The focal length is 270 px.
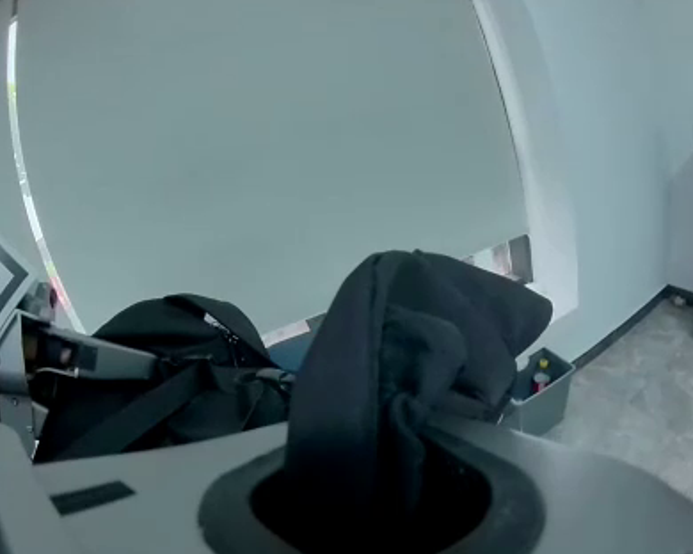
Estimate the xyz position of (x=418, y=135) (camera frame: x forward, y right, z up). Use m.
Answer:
(0.740, 0.212, 0.435)

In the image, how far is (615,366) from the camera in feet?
2.620

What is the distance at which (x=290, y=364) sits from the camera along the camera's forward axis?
1.333ft

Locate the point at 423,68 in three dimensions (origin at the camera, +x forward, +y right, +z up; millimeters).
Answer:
(678, 222, 652)

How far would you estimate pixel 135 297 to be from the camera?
2.490 ft

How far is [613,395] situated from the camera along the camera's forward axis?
70.6 cm

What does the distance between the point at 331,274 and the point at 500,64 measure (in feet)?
3.062

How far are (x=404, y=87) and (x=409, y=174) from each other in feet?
0.895

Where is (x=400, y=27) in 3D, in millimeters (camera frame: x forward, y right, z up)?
(631, 142, 774)

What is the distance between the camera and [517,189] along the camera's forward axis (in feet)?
2.721

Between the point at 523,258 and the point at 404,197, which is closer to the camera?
the point at 404,197

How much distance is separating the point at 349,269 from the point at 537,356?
0.747 m

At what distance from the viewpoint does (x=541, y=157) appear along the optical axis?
708mm

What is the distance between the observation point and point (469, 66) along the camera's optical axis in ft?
2.254

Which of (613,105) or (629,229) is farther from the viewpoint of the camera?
(629,229)

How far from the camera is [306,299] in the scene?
84.1 centimetres

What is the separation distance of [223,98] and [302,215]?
0.407 meters

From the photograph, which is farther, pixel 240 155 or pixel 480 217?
pixel 480 217

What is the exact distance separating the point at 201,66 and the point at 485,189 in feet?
3.175

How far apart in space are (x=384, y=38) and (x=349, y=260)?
2.302 ft

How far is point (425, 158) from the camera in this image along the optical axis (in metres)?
0.762
